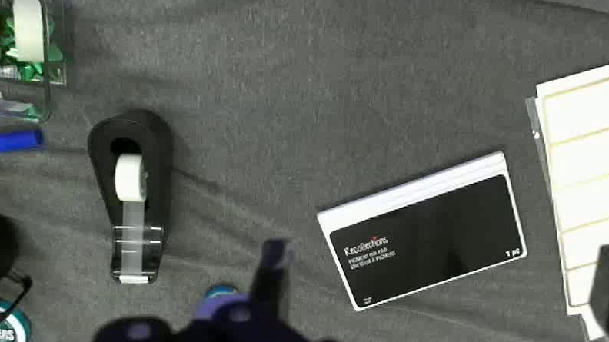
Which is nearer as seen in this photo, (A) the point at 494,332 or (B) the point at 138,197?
(B) the point at 138,197

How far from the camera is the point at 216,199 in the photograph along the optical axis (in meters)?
0.576

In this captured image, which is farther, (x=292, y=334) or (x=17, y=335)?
(x=17, y=335)

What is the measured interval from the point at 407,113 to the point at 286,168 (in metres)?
0.130

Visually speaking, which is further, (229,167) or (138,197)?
(229,167)

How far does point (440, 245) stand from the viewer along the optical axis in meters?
0.592

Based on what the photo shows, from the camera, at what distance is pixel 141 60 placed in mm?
526

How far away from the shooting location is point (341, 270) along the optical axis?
60.0 cm

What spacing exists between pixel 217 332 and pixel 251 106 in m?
0.441

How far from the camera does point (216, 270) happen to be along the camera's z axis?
1.990 ft

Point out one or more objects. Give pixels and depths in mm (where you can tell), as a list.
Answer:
- blue scrap [222, 291]
- labels [597, 139]: 552 mm

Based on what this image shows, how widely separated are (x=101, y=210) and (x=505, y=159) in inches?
16.16

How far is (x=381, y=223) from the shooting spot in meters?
0.581

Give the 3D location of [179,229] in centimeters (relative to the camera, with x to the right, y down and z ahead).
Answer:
(-12.8, 6.1, 58.9)

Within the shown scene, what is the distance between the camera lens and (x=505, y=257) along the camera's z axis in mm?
600

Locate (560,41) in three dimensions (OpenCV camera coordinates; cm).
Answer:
(23.9, -12.0, 51.8)

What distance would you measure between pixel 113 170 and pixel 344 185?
217 millimetres

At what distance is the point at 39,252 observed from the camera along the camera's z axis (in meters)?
0.598
